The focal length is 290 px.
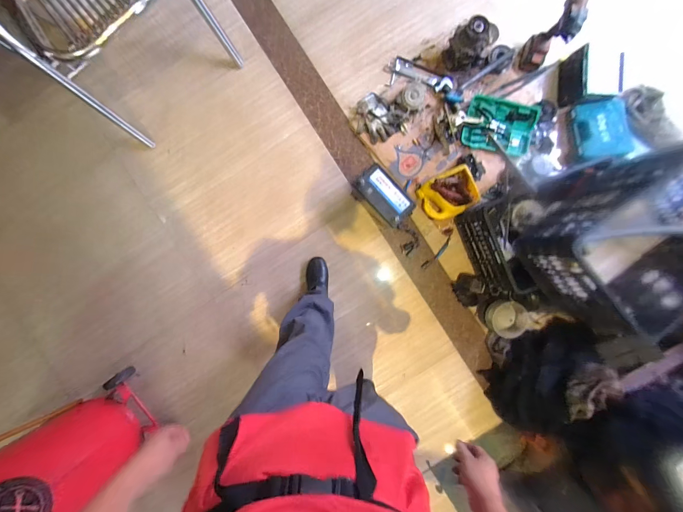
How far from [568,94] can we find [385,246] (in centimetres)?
97.6

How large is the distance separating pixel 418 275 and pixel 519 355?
57.1cm

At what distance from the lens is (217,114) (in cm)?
133.5

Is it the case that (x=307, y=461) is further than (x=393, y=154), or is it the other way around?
(x=393, y=154)

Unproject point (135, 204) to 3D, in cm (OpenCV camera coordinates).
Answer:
(-96.8, -24.4, 135.3)

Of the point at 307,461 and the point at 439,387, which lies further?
the point at 439,387

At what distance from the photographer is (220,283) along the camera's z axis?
4.378ft

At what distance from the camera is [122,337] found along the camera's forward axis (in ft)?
4.494

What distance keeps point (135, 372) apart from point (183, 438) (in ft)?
3.215

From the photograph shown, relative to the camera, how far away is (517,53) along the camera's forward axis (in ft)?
3.985

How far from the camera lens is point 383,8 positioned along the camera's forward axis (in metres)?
1.273

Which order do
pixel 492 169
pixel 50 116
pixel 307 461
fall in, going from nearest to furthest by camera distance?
1. pixel 307 461
2. pixel 492 169
3. pixel 50 116

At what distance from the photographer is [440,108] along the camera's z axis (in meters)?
1.238

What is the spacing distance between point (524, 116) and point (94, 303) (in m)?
2.121

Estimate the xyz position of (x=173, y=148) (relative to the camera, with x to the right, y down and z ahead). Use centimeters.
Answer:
(-76.8, -49.4, 131.5)

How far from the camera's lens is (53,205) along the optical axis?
142.1cm

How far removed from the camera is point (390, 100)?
125.9 centimetres

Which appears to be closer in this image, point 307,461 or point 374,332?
point 307,461

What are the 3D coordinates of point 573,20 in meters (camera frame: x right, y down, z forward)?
(0.773, -0.783, 0.956)

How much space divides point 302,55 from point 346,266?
0.982 metres

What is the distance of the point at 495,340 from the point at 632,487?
0.774 m

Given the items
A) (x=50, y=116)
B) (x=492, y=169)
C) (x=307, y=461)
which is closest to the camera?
(x=307, y=461)

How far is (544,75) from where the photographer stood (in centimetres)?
121.3
